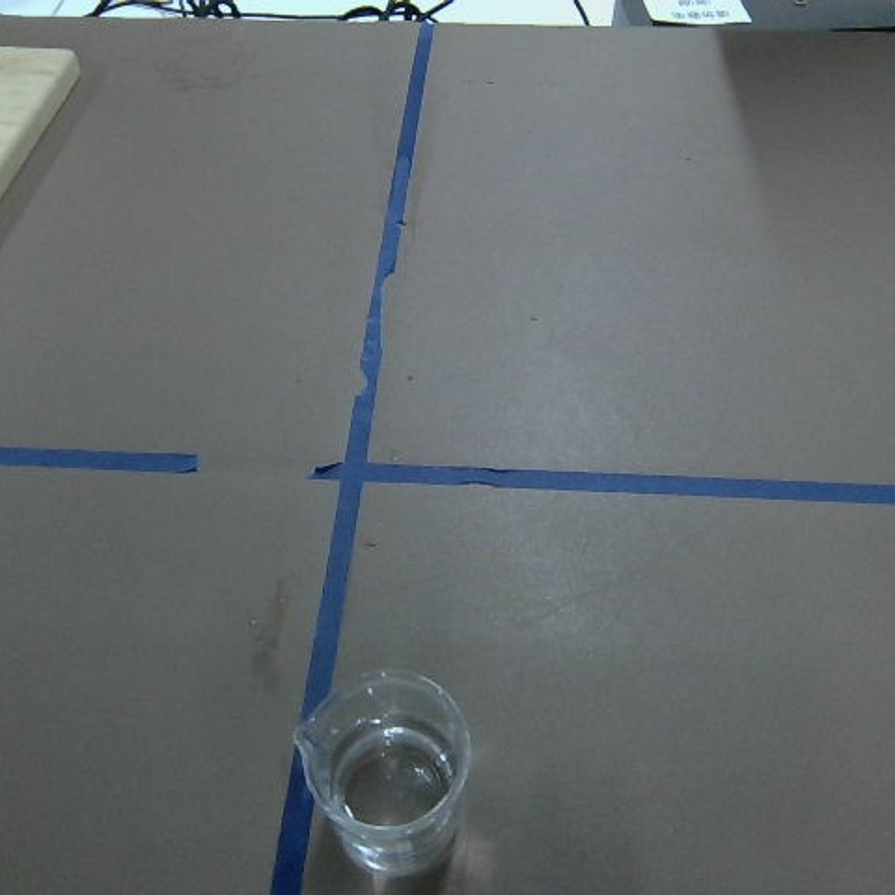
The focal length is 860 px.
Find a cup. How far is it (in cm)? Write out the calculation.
Position in the image: (386, 741)
Endpoints: (349, 688), (445, 857)
Apparent size = √((445 - 349)² + (857 - 688)²) = 194 px
True size ≈ 6.7 cm
Depth = focal length × true size / apparent size = 860 × 6.7 / 194 = 29.7 cm
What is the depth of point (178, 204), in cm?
50.6
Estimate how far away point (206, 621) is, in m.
0.346
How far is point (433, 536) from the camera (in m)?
0.369
